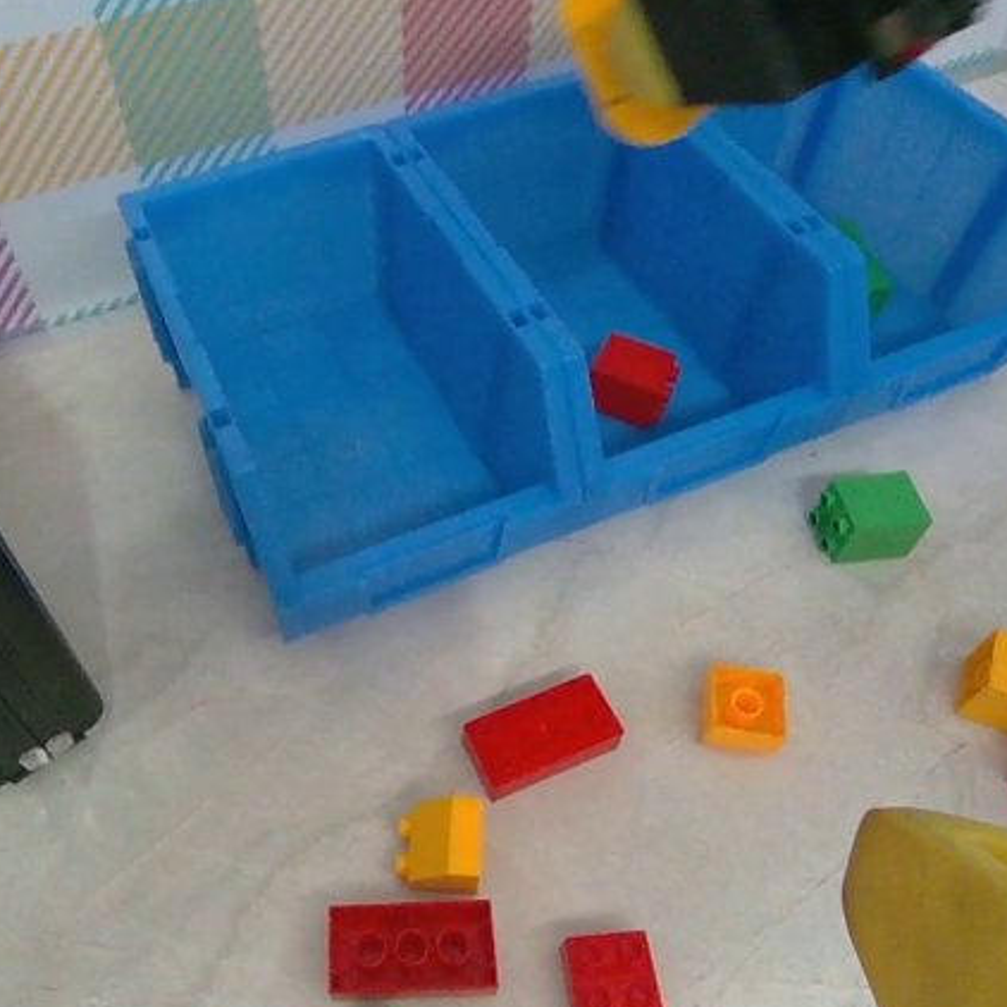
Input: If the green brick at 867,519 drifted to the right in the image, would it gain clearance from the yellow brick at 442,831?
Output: yes
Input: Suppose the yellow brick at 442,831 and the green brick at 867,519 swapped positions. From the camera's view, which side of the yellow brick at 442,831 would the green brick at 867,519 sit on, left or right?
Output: left
